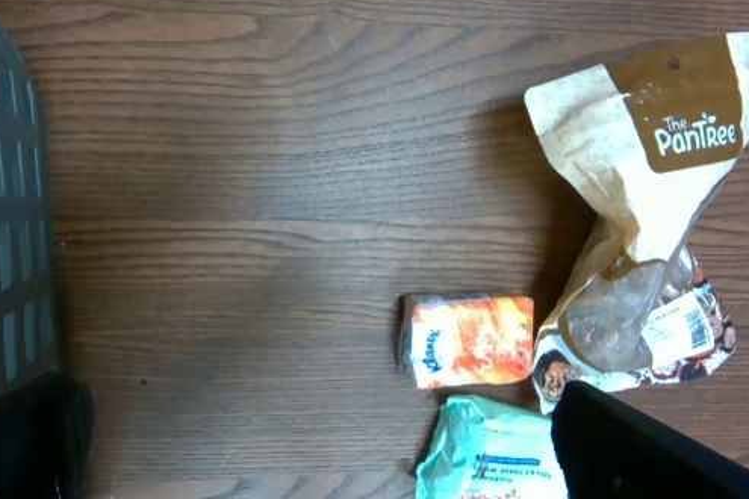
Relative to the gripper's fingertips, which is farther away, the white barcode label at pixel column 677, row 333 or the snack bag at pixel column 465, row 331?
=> The white barcode label.
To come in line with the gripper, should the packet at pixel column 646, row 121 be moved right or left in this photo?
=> Left.
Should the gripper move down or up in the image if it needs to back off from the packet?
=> Down.
